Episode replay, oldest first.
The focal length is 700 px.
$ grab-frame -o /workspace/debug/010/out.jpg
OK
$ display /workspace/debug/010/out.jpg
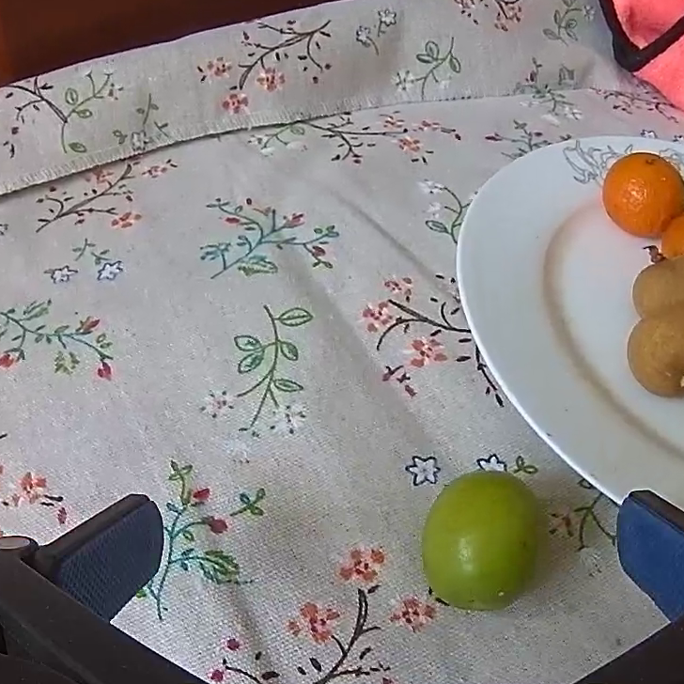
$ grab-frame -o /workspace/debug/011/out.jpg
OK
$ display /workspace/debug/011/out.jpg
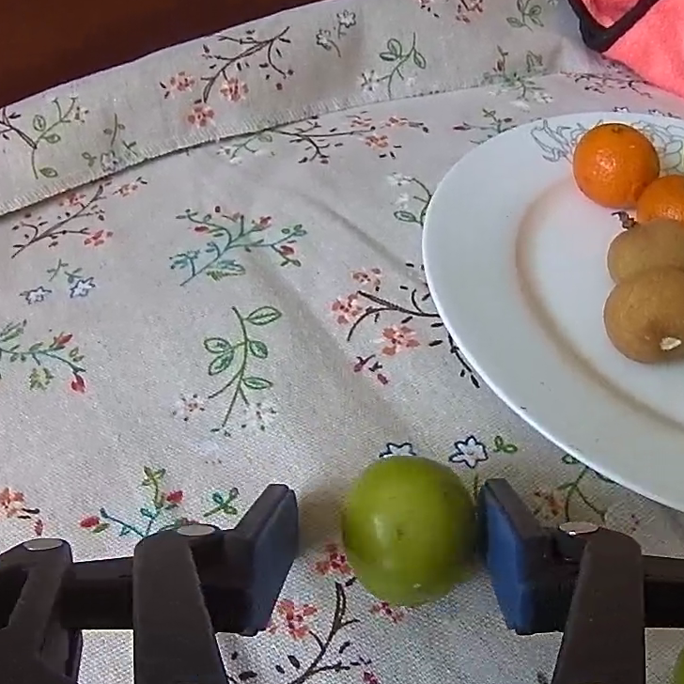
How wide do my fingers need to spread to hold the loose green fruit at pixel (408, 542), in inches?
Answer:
1.1 in
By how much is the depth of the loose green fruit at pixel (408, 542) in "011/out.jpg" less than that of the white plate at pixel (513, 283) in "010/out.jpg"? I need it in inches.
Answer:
3.3 in
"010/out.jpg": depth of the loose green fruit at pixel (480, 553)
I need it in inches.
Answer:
5.8 in
